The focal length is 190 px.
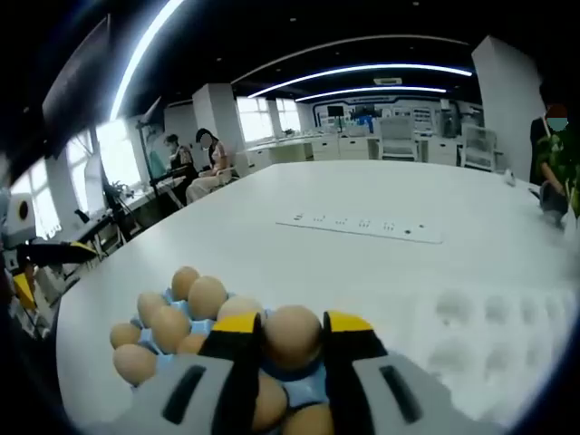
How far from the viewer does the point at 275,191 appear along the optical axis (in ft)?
1.825

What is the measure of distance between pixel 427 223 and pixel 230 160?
7.271ft

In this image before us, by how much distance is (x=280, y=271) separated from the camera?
0.796 ft

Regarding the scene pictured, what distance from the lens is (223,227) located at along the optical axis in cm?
39.9

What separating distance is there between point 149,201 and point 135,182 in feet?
7.696

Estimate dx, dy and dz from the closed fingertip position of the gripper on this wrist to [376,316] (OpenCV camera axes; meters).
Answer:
(0.068, 0.032, 0.025)

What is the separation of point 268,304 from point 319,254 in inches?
3.96

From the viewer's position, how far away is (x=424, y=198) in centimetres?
34.8

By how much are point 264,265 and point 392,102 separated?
7730 mm

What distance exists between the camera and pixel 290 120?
5818 millimetres

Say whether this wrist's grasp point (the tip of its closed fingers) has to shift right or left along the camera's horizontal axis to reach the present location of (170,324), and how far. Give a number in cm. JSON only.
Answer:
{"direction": "left", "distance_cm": 11.1}

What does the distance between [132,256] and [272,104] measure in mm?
6533

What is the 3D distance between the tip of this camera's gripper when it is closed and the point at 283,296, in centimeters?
8.2

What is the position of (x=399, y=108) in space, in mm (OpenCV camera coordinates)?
(3941, -4296, 5258)

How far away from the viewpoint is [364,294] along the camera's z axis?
182 mm

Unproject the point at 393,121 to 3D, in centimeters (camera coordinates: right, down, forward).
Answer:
(117.0, -118.6, 174.3)

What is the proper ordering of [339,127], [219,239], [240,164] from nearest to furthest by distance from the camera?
[219,239], [240,164], [339,127]

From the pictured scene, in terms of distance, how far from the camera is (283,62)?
3077 millimetres

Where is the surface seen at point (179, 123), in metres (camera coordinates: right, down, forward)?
(-2.811, -2.525, 3.672)

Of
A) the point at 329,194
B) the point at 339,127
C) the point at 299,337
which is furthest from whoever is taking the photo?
the point at 339,127

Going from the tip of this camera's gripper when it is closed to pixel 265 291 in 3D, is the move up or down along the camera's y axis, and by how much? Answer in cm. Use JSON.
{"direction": "down", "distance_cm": 2.3}

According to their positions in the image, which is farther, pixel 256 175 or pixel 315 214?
pixel 256 175

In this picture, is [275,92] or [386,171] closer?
[386,171]

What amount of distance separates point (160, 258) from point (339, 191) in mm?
440

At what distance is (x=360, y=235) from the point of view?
280 millimetres

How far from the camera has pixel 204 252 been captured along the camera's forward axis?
31.7 cm

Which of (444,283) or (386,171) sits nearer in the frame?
(444,283)
